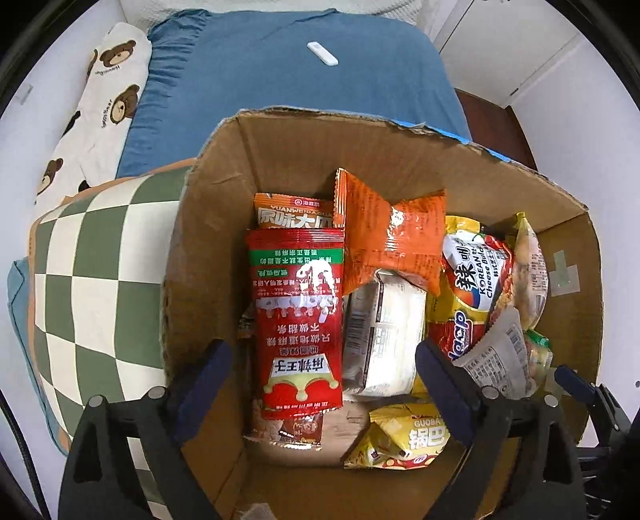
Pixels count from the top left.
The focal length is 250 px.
(1) depth of the spot at pixel [337, 145]
Solution: 124 mm.
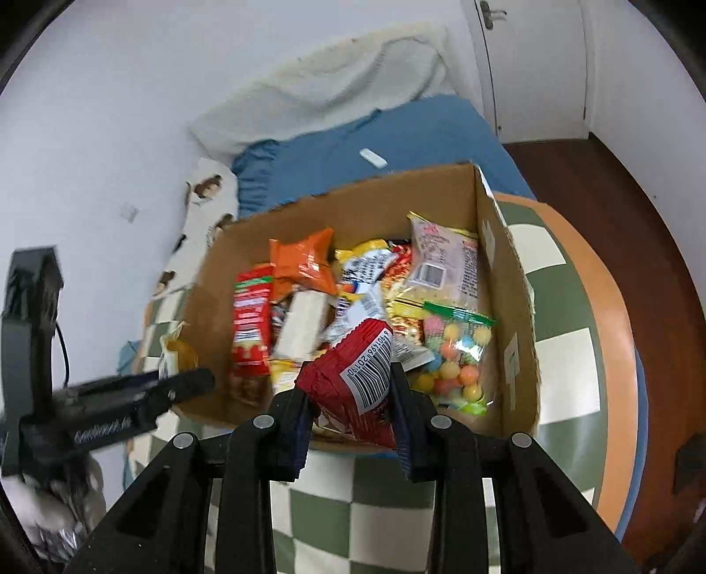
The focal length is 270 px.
(2) depth of the spot at pixel [416, 357]
Solution: 218 mm.
